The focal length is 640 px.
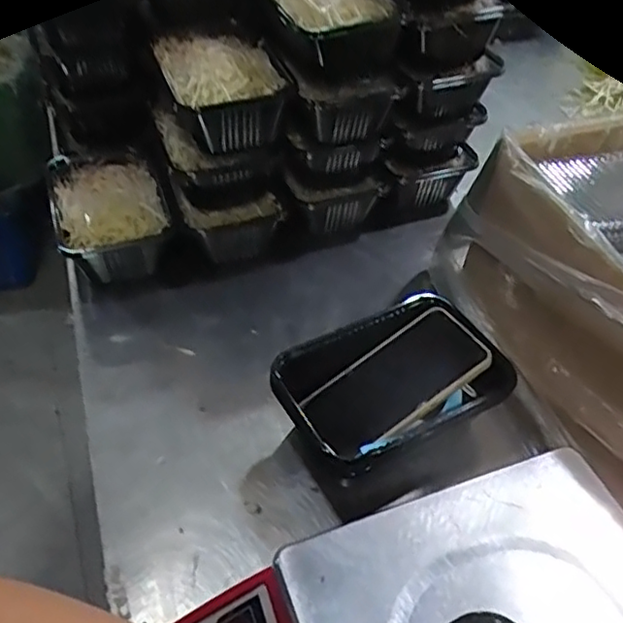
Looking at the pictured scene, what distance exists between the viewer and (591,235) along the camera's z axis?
451 millimetres

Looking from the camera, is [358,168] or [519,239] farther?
[358,168]

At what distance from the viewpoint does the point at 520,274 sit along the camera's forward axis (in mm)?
519

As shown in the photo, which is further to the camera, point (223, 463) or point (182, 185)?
point (182, 185)

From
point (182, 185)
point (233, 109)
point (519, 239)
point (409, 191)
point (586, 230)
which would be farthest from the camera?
point (409, 191)

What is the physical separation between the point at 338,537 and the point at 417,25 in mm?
480

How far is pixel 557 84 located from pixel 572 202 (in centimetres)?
67.4

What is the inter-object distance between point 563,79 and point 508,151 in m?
0.660

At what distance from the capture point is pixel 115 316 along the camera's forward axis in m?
0.659

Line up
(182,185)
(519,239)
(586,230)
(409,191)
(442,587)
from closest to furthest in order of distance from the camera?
(442,587), (586,230), (519,239), (182,185), (409,191)

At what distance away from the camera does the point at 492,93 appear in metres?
1.033

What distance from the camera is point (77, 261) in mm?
629

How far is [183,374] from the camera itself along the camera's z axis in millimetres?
623

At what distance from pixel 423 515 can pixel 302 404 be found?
6.68 inches

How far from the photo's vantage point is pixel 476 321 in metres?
0.587

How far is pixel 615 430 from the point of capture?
0.441m

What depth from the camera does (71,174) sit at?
27.89 inches

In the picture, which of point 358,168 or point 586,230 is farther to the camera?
point 358,168

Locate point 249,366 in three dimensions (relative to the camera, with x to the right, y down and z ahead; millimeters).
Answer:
(-60, 54, 623)

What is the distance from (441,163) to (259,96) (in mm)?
264

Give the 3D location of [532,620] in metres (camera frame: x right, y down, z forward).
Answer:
(0.124, 0.174, 0.357)

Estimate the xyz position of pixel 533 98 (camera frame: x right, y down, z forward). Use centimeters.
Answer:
(36.3, -34.9, 104.1)

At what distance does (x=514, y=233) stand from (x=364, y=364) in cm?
16.7
